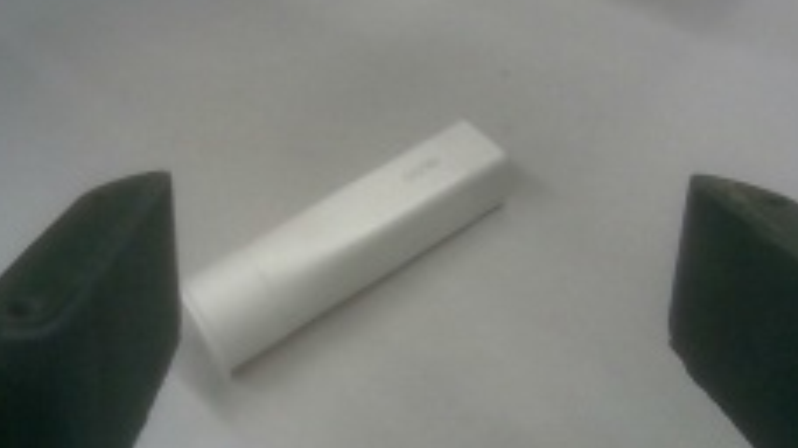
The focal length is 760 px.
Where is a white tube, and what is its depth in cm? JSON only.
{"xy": [397, 211], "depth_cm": 18.7}
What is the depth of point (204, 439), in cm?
17.6
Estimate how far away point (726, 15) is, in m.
0.250
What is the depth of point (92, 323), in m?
0.072
